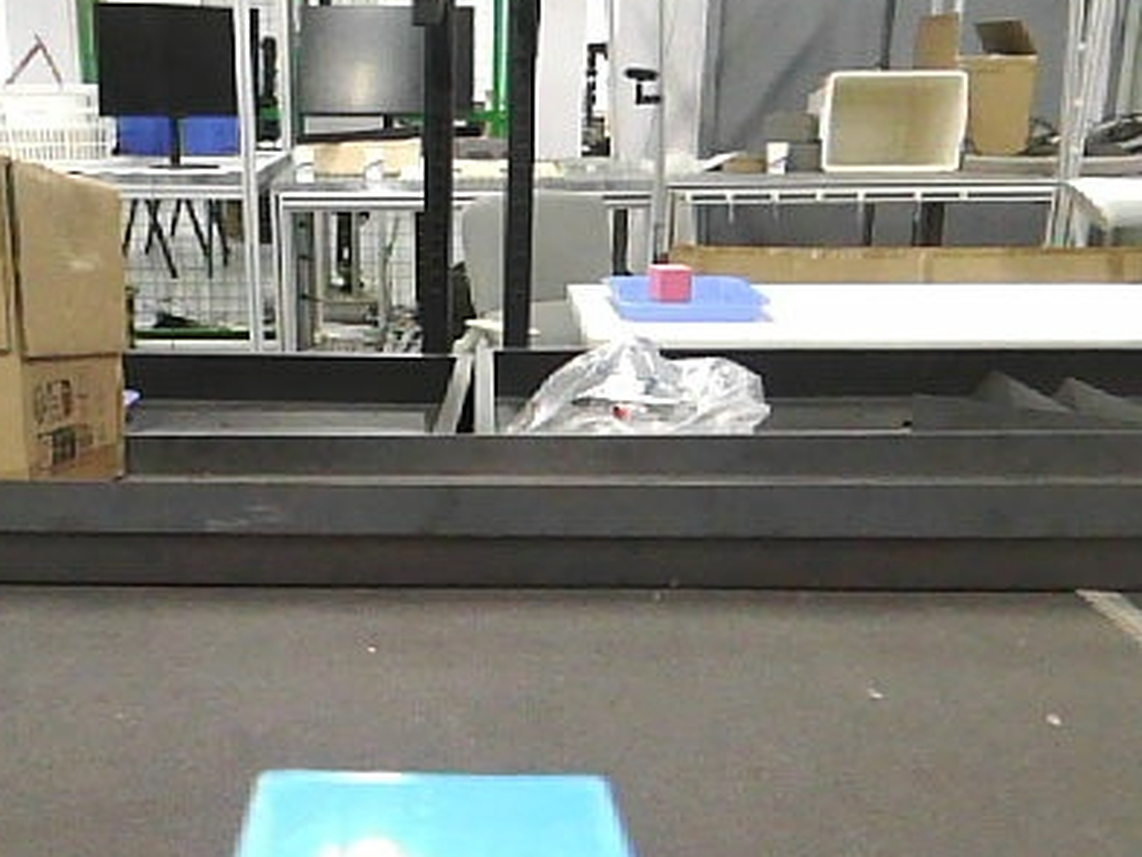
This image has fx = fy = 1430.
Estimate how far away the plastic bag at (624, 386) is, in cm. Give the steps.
True size ≈ 26.3 cm
Edge pixels: (541, 386), (762, 386)
Size in the image = 762 − 541 = 221 px
Depth = focal length × true size ÷ size in the image = 1430 × 26.3 ÷ 221 = 170.2 cm
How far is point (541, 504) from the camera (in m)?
0.980
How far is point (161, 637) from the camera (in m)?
0.931
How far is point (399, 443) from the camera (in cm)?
125.4
